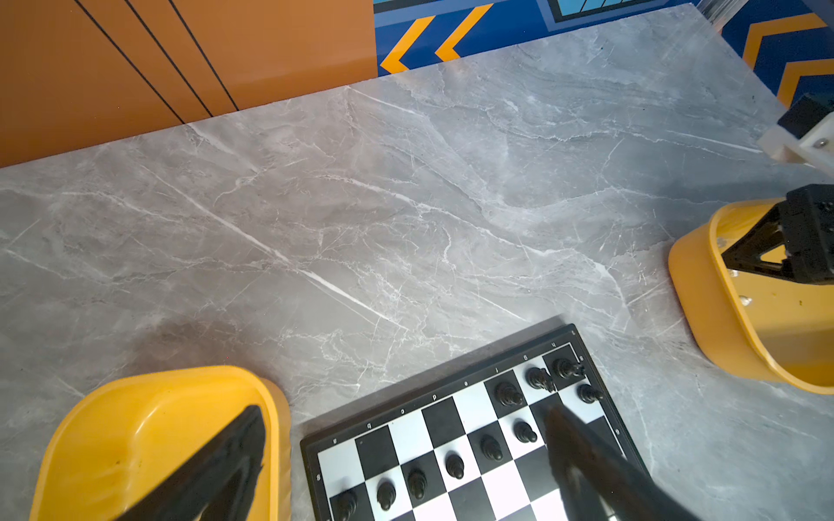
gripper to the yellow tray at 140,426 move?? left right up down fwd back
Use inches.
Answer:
9.4 in left, then 6.3 in down, then 4.5 in forward
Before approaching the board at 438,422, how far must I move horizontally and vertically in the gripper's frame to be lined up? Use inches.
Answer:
1.2 in right, then 6.2 in down
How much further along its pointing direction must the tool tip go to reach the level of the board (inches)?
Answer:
4.4 in
